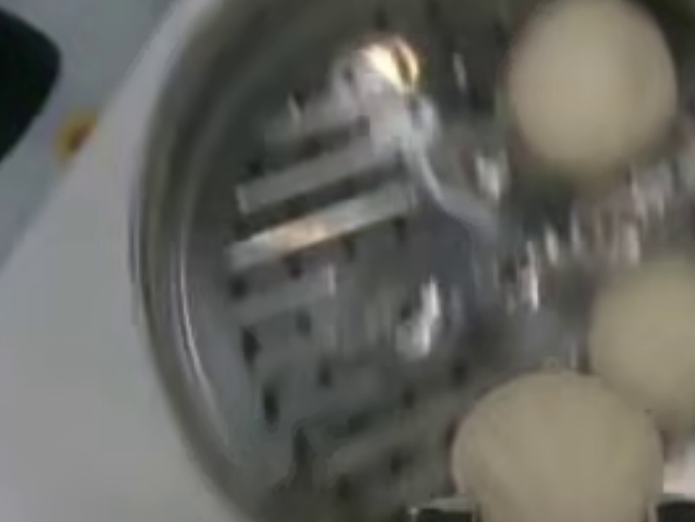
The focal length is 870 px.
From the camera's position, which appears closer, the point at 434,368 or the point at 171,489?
the point at 434,368

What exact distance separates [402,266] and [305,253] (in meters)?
0.042

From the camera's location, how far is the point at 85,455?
1.690 feet

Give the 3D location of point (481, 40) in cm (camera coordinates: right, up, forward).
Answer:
(6.2, 10.0, 39.6)

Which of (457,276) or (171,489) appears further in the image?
(171,489)

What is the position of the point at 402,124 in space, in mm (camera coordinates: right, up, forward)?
(26, 60, 392)

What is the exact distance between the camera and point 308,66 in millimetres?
391

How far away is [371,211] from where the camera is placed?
38.6cm

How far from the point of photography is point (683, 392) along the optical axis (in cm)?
33.8

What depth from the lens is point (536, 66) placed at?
1.201ft

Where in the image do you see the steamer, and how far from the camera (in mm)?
(229, 350), 370 mm

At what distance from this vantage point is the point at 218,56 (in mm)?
338

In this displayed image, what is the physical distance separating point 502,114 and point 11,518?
347 mm

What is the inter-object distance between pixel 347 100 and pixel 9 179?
761mm

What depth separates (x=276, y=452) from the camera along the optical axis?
0.362m

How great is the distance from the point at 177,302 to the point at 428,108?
0.138 meters

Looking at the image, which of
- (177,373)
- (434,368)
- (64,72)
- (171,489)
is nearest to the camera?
(177,373)

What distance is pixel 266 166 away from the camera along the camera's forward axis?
388 millimetres
